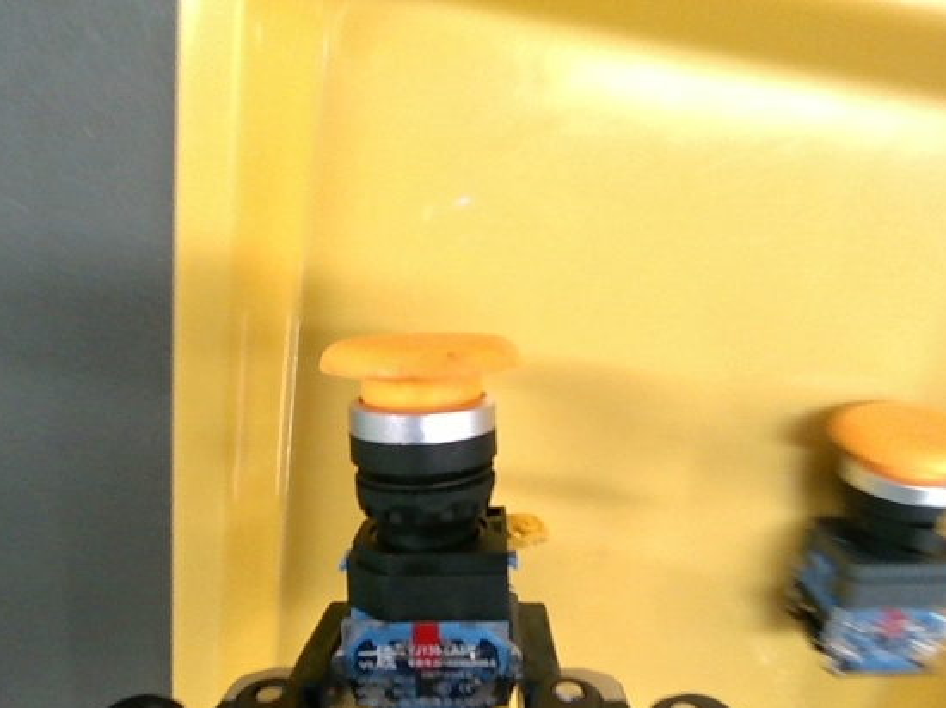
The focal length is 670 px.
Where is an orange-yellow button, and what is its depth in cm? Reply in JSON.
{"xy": [432, 370], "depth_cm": 12.9}
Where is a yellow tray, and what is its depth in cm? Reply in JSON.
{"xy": [726, 213], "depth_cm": 18.6}
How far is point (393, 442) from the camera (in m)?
0.129
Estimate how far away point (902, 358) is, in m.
0.201
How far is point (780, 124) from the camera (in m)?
0.179
